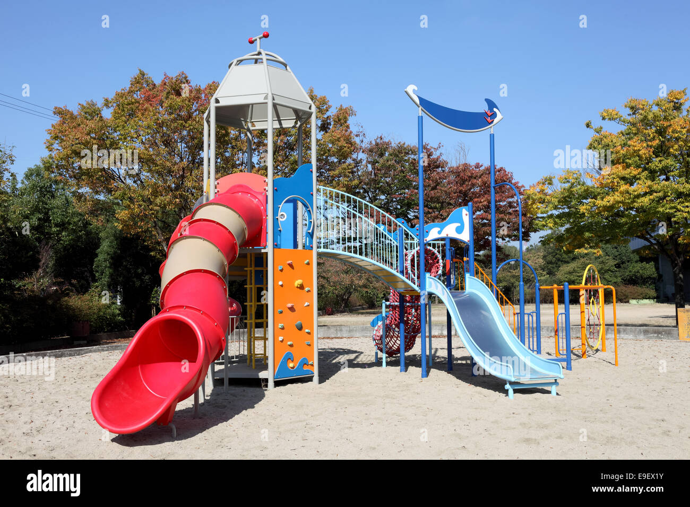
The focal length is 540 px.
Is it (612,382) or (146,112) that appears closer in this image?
(612,382)

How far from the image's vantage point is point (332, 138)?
71.4ft

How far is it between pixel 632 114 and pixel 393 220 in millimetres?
12541

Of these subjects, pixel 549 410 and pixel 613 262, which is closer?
pixel 549 410

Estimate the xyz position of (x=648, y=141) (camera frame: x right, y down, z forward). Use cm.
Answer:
(1022, -377, 1822)

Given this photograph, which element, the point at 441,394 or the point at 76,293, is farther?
the point at 76,293

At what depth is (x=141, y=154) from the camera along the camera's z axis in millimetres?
17906

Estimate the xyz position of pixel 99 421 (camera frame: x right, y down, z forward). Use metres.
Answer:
(-2.70, 1.85, 5.94)

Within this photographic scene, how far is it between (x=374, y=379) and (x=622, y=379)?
4708mm

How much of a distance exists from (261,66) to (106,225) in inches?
648

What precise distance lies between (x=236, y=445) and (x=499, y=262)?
31.8 meters

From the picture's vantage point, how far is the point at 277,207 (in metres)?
10.0

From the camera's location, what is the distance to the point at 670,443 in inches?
232

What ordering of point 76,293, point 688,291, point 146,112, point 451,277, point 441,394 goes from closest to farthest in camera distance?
point 441,394 → point 451,277 → point 146,112 → point 76,293 → point 688,291

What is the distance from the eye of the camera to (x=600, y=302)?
13031 mm

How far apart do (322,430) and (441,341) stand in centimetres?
1174

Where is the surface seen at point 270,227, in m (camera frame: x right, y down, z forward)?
(-1.31, -0.45, 9.50)

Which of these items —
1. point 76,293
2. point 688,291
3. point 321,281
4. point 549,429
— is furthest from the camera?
point 688,291

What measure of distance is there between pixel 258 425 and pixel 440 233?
592 centimetres

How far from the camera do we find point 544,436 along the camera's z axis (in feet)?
20.5

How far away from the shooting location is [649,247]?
21109 millimetres

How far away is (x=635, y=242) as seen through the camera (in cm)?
4638

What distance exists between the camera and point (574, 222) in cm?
1939
